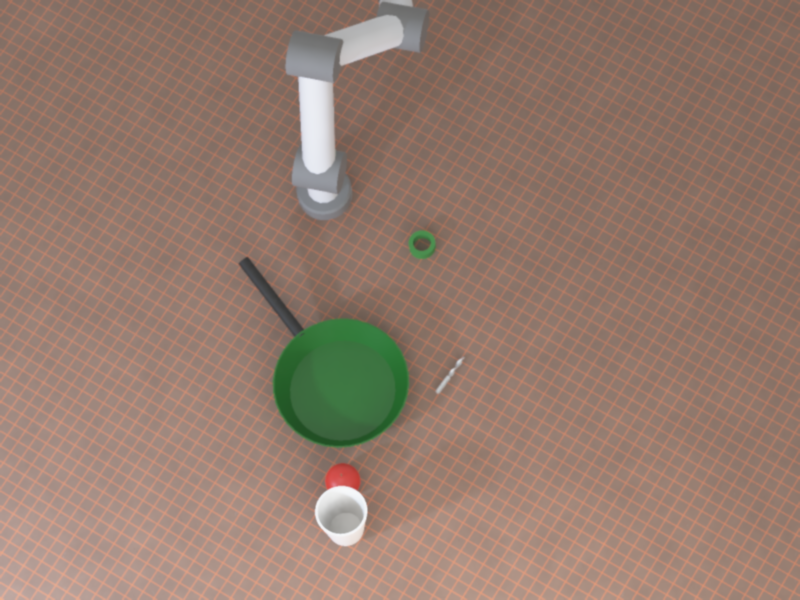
[request] How far away from the viewer does the cup located at (x=342, y=515) sit? Round it.
[reply] 5.1 m
[request] The pan located at (x=335, y=376) from pixel (x=67, y=439), distance? Round it.
[reply] 0.5 m
[request] How far from the camera would you say pixel (x=305, y=341) is? Round it.
[reply] 5.2 m
[request] Range to the pan located at (x=335, y=376)? Round it.
[reply] 5.2 m
[request] How far is the cup located at (x=342, y=515) located from pixel (x=324, y=163)? Round it.
[reply] 0.6 m
